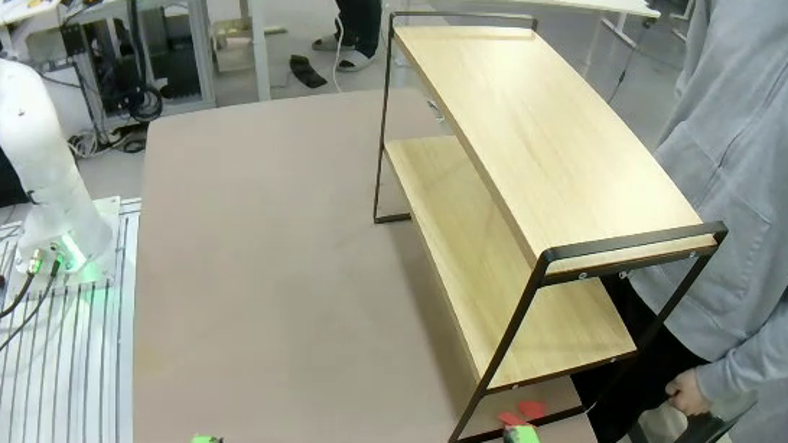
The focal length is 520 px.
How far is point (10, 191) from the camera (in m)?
2.15
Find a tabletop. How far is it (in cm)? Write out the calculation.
Position in the image: (277, 303)
Edges: (134, 395), (433, 348)
Size in pixels = √((433 - 134)² + (395 - 348)²) = 303 px
Actual size ≈ 41.7 cm
Distance from the camera = focal length · actual size / size in pixels = 520 · 41.7 / 303 = 71.6 cm
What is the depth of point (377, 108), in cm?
105.8
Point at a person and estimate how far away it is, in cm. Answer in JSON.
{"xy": [692, 393], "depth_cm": 72.3}
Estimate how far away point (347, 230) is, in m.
0.84
